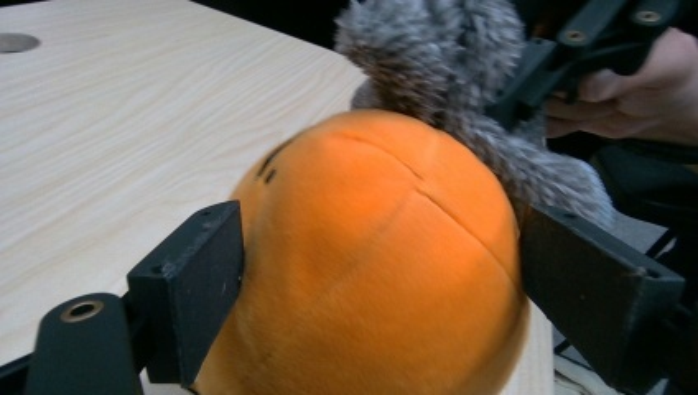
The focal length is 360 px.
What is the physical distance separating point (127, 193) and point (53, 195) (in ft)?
0.13

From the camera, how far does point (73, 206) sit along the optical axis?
216mm

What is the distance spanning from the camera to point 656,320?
6.4 centimetres

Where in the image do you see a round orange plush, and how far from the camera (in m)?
[371, 264], 0.093 m

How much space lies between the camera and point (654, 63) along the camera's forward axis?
155 mm

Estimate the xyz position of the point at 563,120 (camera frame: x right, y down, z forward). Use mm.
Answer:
(123, -44, 204)

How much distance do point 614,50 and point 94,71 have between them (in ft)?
1.29

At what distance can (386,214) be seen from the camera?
9.4cm

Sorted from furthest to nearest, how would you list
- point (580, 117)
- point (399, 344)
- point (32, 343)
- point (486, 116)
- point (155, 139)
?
point (155, 139) > point (580, 117) > point (32, 343) > point (486, 116) > point (399, 344)

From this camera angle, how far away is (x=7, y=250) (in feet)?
0.61

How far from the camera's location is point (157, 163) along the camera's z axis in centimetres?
25.6

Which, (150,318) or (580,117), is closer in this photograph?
(150,318)

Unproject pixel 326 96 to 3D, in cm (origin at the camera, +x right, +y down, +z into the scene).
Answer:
(-2.4, -10.8, 37.9)

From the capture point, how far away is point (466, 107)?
0.11m

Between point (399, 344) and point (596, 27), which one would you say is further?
point (596, 27)

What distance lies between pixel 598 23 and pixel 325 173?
103 mm

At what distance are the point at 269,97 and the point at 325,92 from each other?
62mm

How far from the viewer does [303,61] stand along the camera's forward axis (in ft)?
1.41
